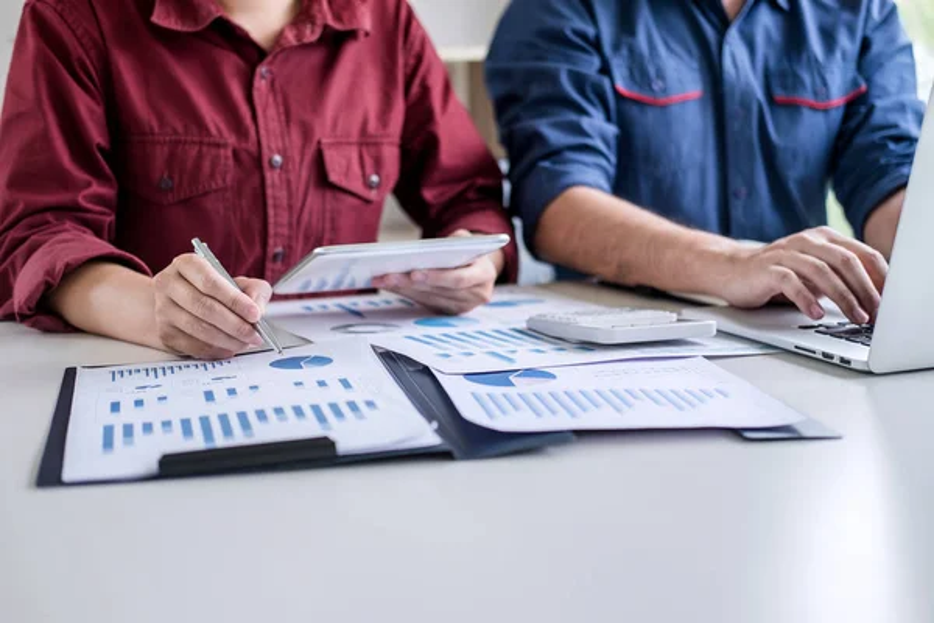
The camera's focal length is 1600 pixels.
Counting whichever dimension is longest, which is bigger, the document with bar chart at (540, 349) or the clipboard clip at (246, 457)?
the document with bar chart
Quick question, how long is the black clipboard at (316, 447)?
roughly 317 millimetres
Of the two, the white tablet at (379, 262) and the black clipboard at (316, 447), which is closest to the camera?
the black clipboard
